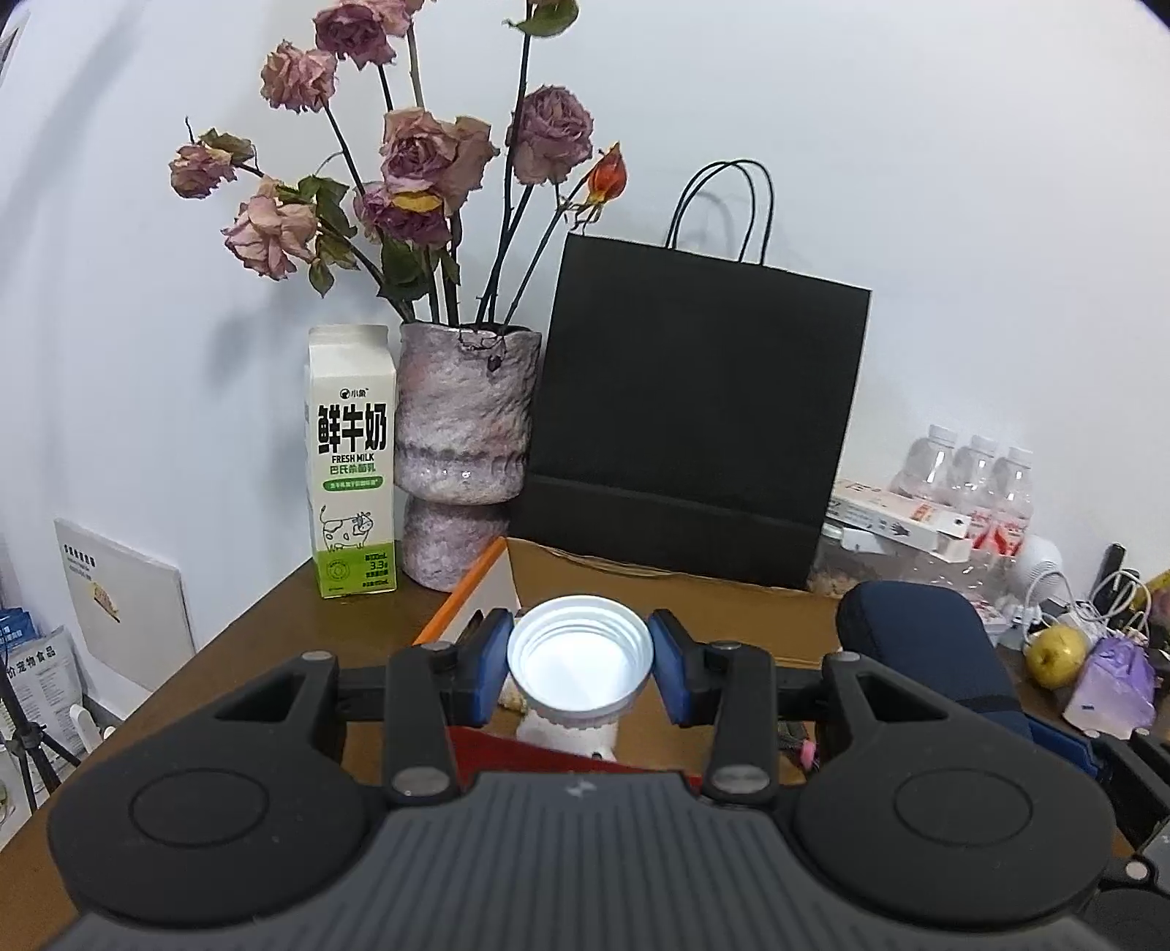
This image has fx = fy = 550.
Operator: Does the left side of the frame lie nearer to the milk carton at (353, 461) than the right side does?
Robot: Yes.
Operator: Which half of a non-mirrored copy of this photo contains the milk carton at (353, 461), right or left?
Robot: Left.
